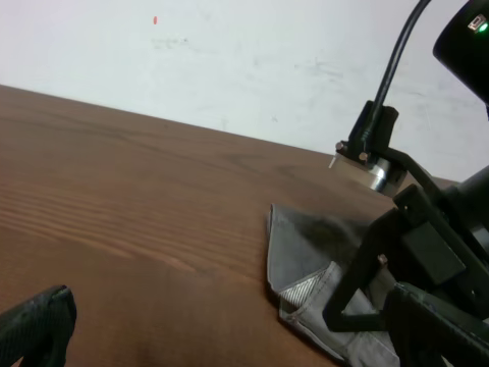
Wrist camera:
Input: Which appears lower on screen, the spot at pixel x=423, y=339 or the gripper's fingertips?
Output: the spot at pixel x=423, y=339
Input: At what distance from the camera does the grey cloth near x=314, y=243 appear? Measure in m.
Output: 0.386
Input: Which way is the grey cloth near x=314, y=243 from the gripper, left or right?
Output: right
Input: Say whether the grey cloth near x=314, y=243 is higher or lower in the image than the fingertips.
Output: higher
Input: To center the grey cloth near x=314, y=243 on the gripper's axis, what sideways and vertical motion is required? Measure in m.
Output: 0.097 to the right, 0.159 down
